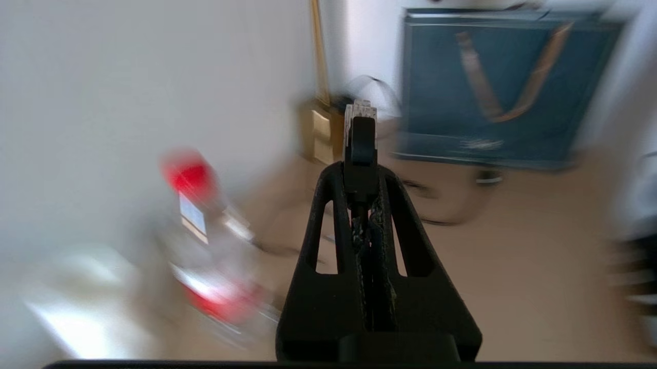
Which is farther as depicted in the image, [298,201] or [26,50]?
[298,201]

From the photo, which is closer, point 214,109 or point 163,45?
point 163,45

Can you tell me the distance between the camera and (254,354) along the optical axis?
33.7 centimetres

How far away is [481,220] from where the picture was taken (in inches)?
20.34

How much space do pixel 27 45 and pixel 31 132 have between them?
0.074m

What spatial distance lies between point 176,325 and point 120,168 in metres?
0.188

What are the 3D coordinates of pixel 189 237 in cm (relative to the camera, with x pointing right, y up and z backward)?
(-10.8, -3.8, -25.8)

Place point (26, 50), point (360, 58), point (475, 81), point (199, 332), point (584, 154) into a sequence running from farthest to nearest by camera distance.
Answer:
point (360, 58), point (584, 154), point (475, 81), point (199, 332), point (26, 50)

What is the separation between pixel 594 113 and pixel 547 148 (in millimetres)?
85

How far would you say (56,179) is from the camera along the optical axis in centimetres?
32.0

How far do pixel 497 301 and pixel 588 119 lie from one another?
0.375 meters

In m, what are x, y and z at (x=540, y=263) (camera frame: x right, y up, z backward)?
(0.278, -0.099, -0.432)

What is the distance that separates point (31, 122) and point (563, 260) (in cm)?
60.8

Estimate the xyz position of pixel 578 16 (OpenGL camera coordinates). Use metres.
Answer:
(0.360, 0.247, -0.474)

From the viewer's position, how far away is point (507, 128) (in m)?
0.584

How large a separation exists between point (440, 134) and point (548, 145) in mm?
189

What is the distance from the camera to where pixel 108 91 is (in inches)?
13.70

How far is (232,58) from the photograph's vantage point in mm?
495

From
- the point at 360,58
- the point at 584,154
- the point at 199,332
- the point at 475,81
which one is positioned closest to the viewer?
the point at 199,332

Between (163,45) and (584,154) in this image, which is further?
(584,154)

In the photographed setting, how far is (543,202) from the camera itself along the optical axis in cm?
53.0

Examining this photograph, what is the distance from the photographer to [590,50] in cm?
49.2

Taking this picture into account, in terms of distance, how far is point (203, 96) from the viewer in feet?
1.514
